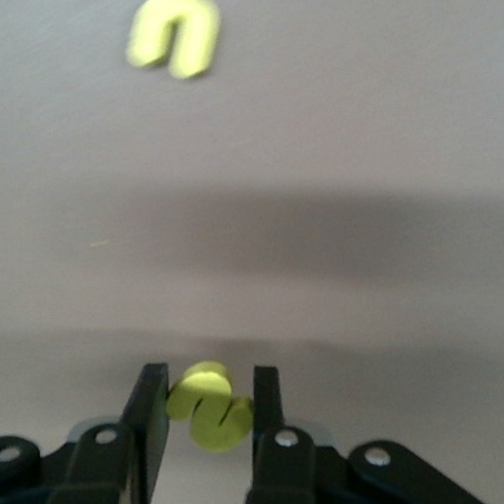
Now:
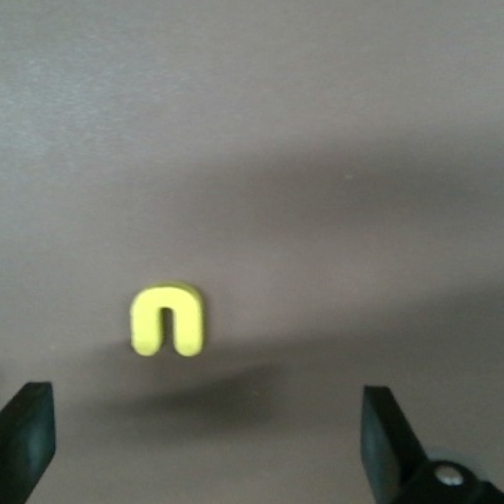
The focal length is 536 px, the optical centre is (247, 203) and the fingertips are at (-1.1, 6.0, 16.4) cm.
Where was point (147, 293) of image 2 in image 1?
out of view
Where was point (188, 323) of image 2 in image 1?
[195, 39]
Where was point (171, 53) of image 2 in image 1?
out of view
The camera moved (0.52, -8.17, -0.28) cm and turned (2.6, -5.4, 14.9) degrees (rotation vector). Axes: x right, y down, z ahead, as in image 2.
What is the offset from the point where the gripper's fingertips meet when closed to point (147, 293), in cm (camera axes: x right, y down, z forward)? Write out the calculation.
Match in image 1: out of view, so can't triangulate
Depth ≈ 17.9 cm
Right of the camera = (x - centre x) * depth / focal length = (147 - 247) * 17.9 / 536 = -3.3 cm
Down from the camera = (y - centre y) * depth / focal length = (293 - 203) * 17.9 / 536 = 3.0 cm
Offset = (right, down, depth) - fingertips = (-3.3, 3.0, 17.9) - (-1.1, 6.0, 16.4) = (-2.2, -3.0, 1.5) cm
Is that point where the fingertips would close? no
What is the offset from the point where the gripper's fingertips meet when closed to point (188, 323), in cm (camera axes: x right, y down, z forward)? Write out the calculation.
Match in image 1: (195, 39)
Lens distortion: small
Without the rotation = (195, 39) rotated by (-2.6, 5.4, -14.9) degrees = (209, 78)
Shift in y = 78 - 323 = -245 px
Pixels from centre = 78 - 203 = -125 px
Depth = (focal length * move down - pixels from centre * move ahead) / shift = (536 * (-8.17) - (-125) * (-0.28)) / (-245) = (-4379.12 - 35) / (-245) = -4414.12 / (-245) = 18.0 cm
Right of the camera = (x - centre x) * depth / focal length = (188 - 247) * 18.0 / 536 = -2.0 cm
Down from the camera = (y - centre y) * depth / focal length = (323 - 203) * 18.0 / 536 = 4.0 cm
Offset = (right, down, depth) - fingertips = (-2.0, 4.0, 18.0) - (-1.1, 6.0, 16.4) = (-0.9, -2.0, 1.6) cm
Is that point where the fingertips would close? no
